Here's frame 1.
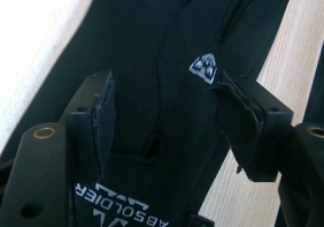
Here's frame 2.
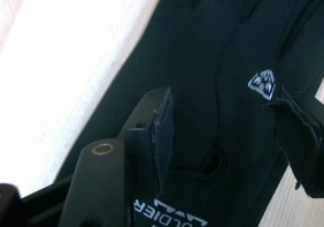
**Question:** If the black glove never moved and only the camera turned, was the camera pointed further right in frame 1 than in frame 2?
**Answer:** yes

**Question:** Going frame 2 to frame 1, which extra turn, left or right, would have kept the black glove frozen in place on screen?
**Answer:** left

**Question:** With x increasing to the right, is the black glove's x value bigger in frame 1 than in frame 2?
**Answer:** no

